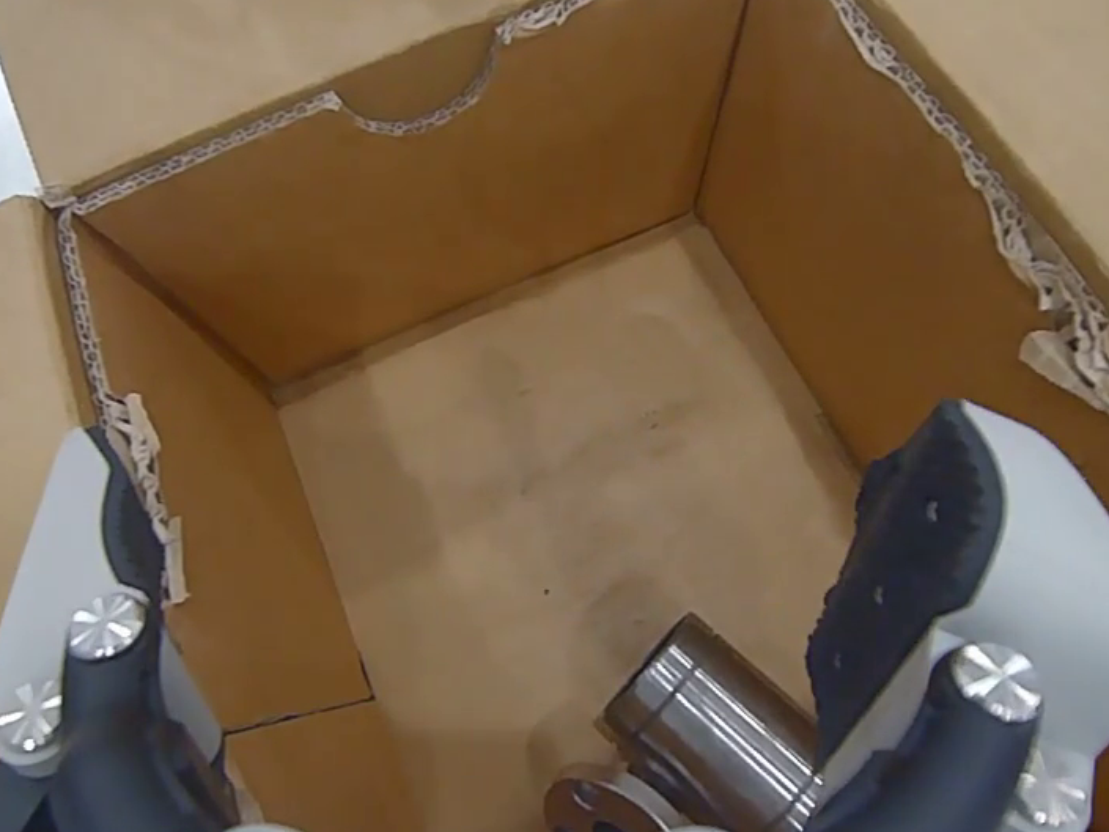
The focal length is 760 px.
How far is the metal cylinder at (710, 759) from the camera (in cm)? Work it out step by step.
Real size ≈ 5.2 cm
Edges: (672, 804), (773, 685)
Size in pixels = √((773 − 672)² + (804 − 685)²) = 156 px
Distance = focal length × real size ÷ size in pixels = 760 × 5.2 ÷ 156 = 25.3 cm
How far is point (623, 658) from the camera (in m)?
0.30
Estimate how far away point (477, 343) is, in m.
0.34
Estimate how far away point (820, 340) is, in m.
0.30
